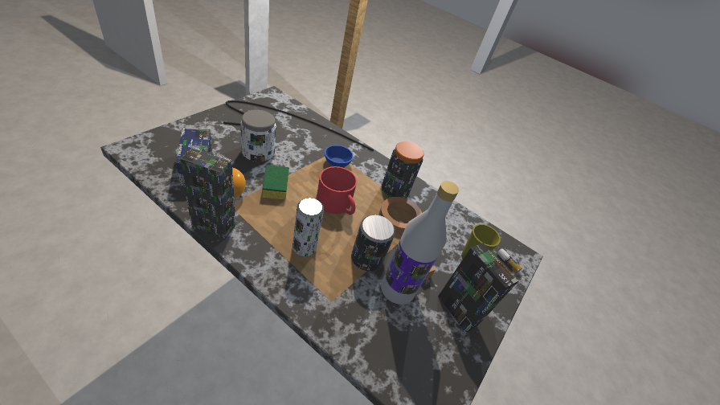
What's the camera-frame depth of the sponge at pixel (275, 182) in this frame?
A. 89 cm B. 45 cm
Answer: A
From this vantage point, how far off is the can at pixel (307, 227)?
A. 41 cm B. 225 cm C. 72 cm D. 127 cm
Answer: C
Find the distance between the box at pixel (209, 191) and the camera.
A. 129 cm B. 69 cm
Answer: B
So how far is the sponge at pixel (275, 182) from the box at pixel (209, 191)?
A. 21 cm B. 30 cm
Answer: A
